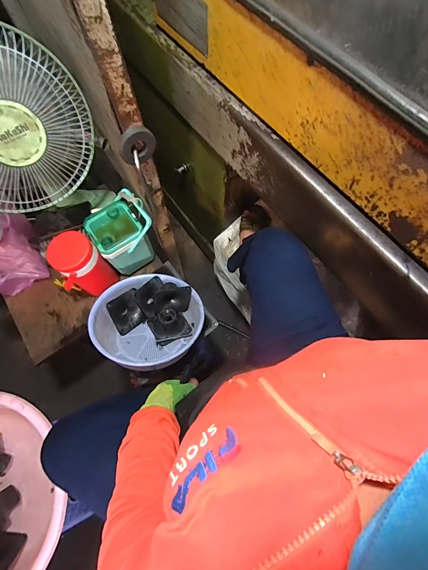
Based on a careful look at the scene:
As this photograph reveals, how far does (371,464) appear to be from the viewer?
176 mm

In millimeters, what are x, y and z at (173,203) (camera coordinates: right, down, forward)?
(-185, -366, 1339)

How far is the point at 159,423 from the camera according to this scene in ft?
1.65

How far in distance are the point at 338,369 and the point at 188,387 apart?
0.43 meters

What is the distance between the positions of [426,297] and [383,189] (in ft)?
0.56

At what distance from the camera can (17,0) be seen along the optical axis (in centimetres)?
76.6

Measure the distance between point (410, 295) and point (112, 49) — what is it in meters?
0.56

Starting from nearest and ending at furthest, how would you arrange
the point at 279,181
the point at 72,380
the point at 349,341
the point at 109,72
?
the point at 349,341
the point at 109,72
the point at 279,181
the point at 72,380

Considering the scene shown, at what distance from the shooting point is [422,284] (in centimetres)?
44.2

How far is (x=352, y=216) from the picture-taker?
0.48 m

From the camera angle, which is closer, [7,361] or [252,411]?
[252,411]

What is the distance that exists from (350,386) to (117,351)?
59.1 cm

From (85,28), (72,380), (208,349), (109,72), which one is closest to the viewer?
(85,28)

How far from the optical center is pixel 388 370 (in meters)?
0.25

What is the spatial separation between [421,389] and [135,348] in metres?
0.63

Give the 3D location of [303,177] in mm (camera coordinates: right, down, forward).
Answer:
(156, -189, 520)

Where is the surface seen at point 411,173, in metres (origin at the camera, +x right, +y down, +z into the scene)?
(0.249, -0.141, 0.374)

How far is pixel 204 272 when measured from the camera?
4.543 ft

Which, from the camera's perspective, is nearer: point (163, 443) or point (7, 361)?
point (163, 443)

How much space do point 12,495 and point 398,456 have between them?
87.7 centimetres

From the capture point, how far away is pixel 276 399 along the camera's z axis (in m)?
0.28

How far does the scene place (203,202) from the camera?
1035 millimetres

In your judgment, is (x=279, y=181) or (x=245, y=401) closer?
(x=245, y=401)
